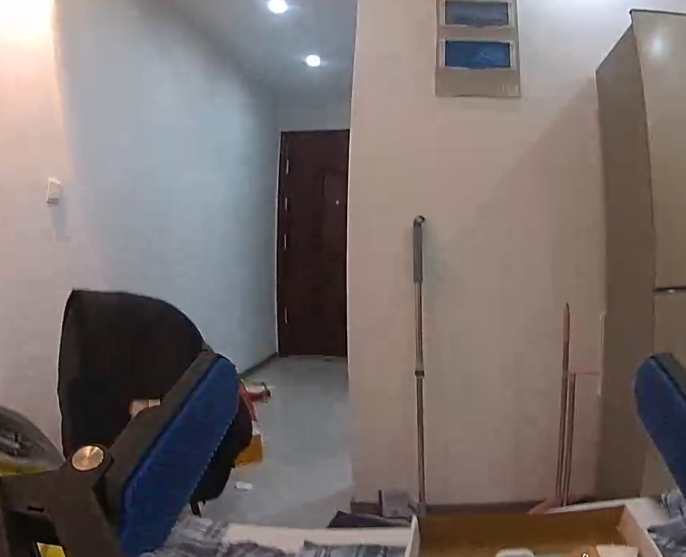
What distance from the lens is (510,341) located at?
64.58 inches

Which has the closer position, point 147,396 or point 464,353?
point 147,396

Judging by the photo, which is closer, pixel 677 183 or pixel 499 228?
pixel 677 183

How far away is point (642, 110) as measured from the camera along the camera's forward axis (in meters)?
1.088

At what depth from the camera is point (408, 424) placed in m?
1.727

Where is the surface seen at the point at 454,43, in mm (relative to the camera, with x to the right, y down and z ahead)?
(407, -901, 1636)

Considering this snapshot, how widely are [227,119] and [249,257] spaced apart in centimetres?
117.1

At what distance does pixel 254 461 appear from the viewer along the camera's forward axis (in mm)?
2291

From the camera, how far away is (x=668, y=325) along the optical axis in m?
1.078

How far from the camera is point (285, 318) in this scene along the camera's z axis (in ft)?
15.176

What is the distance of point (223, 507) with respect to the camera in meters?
1.846

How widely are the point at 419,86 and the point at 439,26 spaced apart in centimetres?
27.1

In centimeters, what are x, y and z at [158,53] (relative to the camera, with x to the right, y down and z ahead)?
(-113.8, -124.0, 242.2)

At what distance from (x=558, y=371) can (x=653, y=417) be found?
1695 mm

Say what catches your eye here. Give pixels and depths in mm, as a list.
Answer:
- shallow cardboard box [635,543]: 380 mm

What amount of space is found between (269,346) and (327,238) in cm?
115.2

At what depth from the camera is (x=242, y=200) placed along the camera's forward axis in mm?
3836

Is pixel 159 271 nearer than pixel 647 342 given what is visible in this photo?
No
